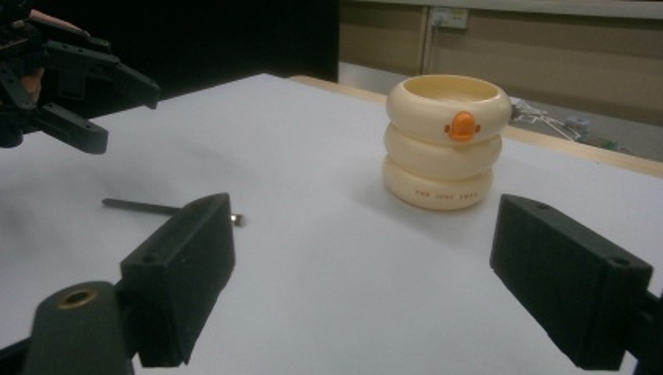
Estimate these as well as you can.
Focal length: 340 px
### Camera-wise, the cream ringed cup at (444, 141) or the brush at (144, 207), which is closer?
That's the cream ringed cup.

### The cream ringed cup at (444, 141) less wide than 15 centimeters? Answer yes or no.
yes

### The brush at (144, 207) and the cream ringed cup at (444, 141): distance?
Looks like 0.279 meters.

